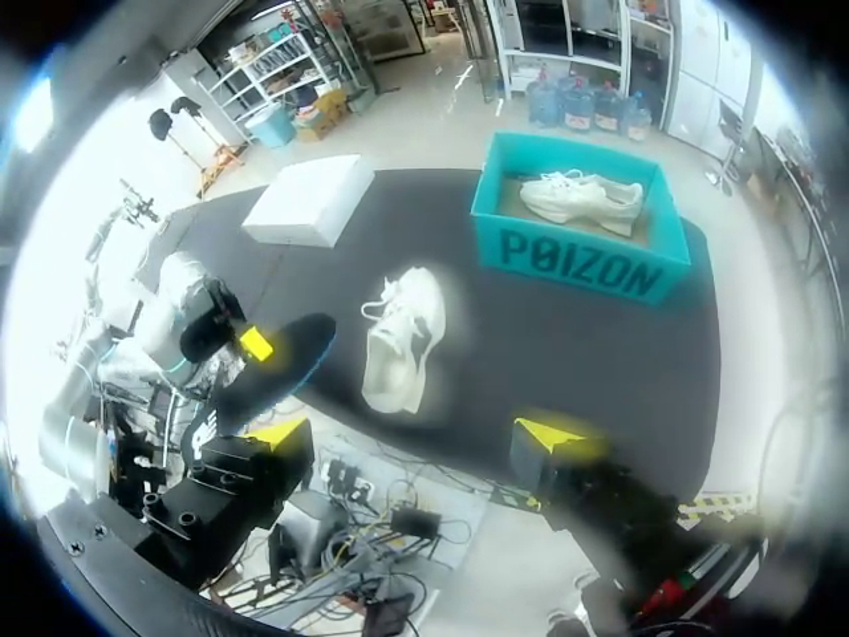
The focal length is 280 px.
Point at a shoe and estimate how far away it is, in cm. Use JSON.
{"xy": [407, 331], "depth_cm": 46.7}
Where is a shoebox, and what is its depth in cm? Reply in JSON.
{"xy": [641, 266], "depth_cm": 35.1}
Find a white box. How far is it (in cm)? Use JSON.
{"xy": [308, 205], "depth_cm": 68.2}
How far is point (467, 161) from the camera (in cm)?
178.1
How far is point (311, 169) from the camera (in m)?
0.764
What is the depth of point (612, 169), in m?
0.447
